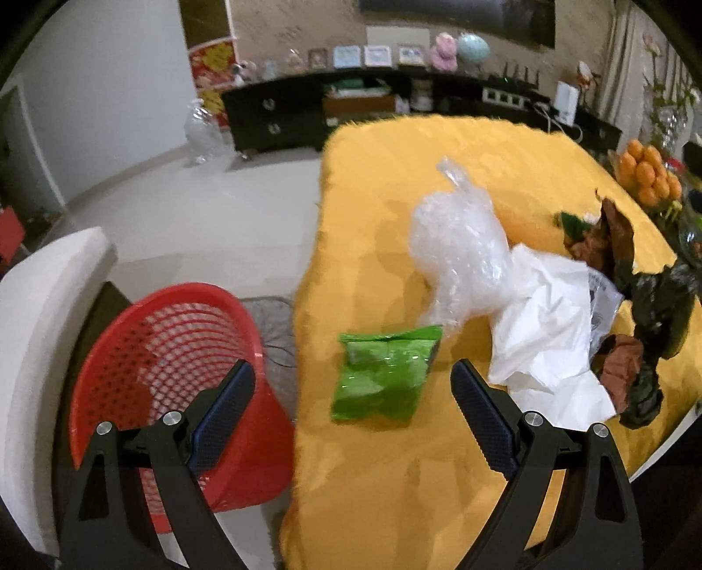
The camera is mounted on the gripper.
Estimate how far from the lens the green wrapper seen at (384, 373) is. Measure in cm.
14.4 cm.
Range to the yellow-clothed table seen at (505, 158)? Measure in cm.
35.7 cm.
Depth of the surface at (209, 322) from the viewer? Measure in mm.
225 mm.
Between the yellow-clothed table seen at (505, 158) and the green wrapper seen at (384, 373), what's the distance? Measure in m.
0.413 m.
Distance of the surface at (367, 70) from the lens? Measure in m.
0.941 m.
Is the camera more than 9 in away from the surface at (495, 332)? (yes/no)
No.
